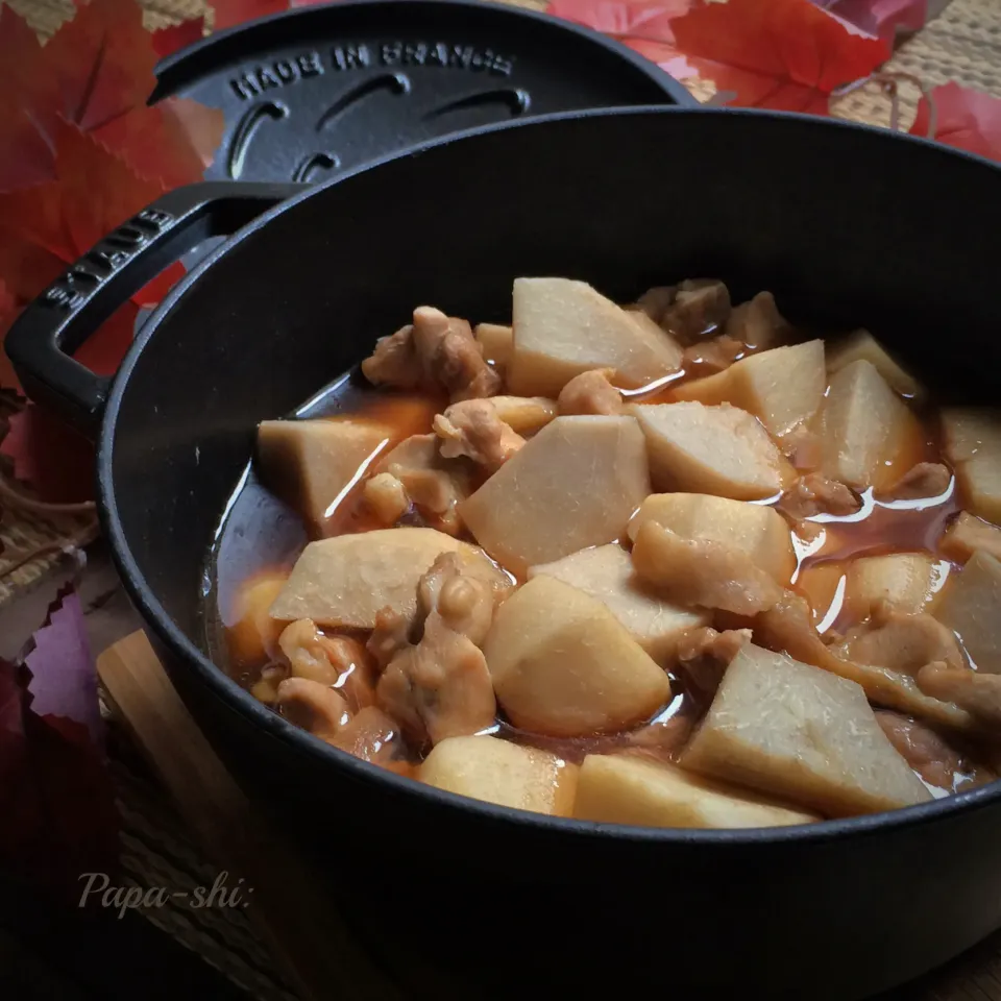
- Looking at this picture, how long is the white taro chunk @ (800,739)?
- approx. 5.0 cm
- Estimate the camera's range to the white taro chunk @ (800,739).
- approx. 34.4 cm
